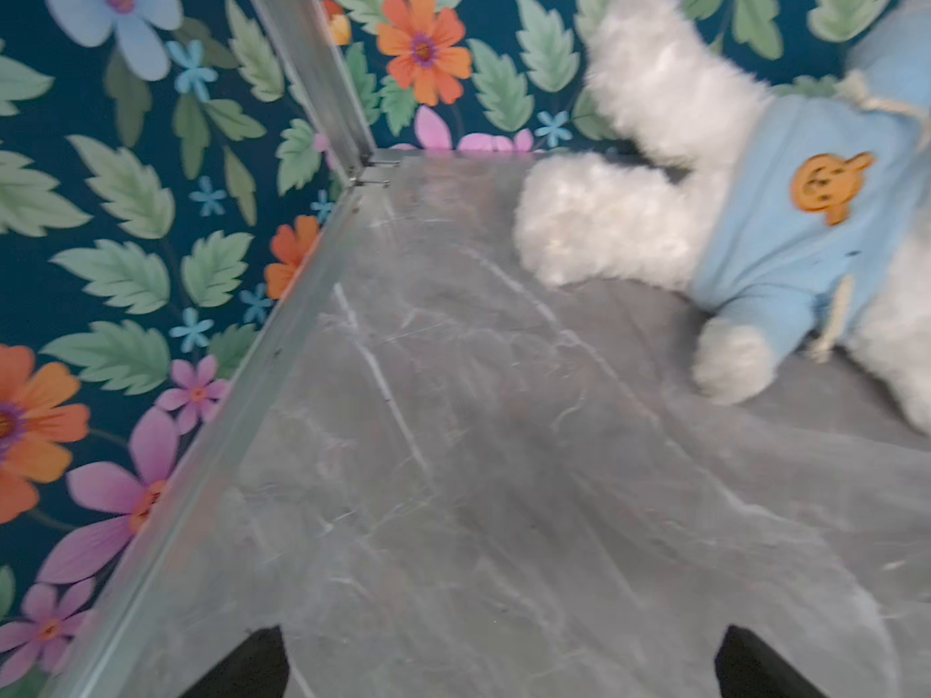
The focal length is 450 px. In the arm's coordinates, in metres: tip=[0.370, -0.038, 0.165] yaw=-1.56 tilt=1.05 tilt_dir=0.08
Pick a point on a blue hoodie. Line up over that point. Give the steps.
Blue hoodie: pixel (863, 236)
Going straight down, the gripper lands at: (548, 684)
Offset right in the picture ≈ 0.170 m
Offset up in the picture ≈ 0.175 m
Picture right, in the arm's axes = (cos(yaw), sin(yaw)) = (cos(-1.56), sin(-1.56)) = (0.011, -1.000)
Picture up, in the arm's axes = (-sin(yaw), cos(yaw)) = (1.000, 0.011)
Move = offset right × picture right + offset up × picture up = 0.170 × (0.011, -1.000) + 0.175 × (1.000, 0.011) = (0.177, -0.168) m
Goal = tip + move = (0.370, -0.038) + (0.177, -0.168) = (0.547, -0.206) m
Length of the move = √(0.177² + (-0.168)²) = 0.244 m
Lined up before the move (within 0.02 m)? 0.244 ≥ 0.02, so no
